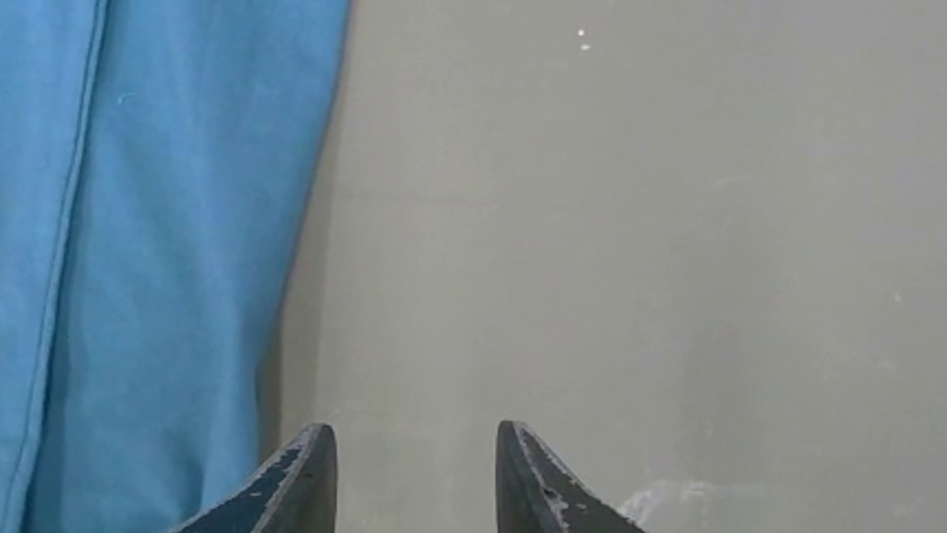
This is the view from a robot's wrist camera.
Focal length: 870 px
[request] Is 9.6 centimetres more than the distance from the fingertips to the blue cloth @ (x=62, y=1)?
(a) No
(b) Yes
[reply] a
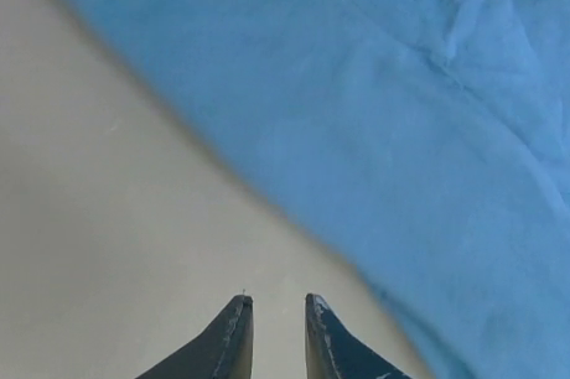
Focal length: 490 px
[request] Is 30 centimetres more than the distance from the fingertips to the blue cloth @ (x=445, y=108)?
(a) Yes
(b) No
[reply] a
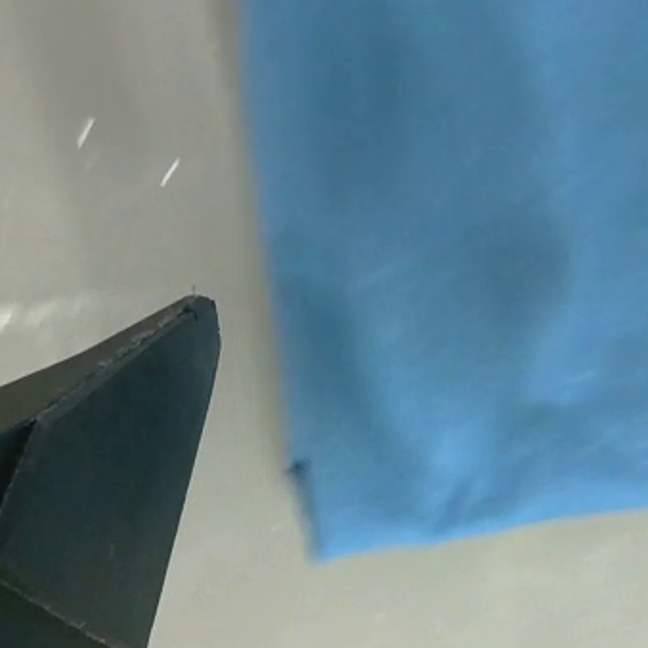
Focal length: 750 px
[request] Is 10 centimetres more than the distance from the fingertips to the blue cloth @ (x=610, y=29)?
(a) Yes
(b) No
[reply] a
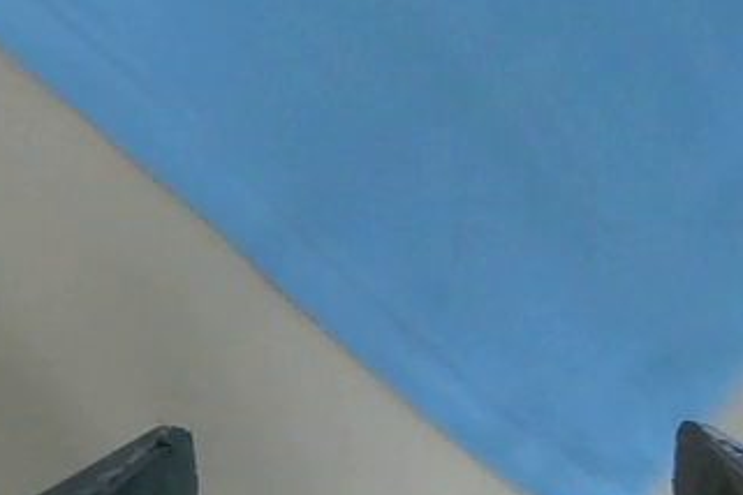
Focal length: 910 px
[request] Is 40 centimetres more than the distance from the fingertips to the blue cloth @ (x=538, y=70)?
(a) Yes
(b) No
[reply] a
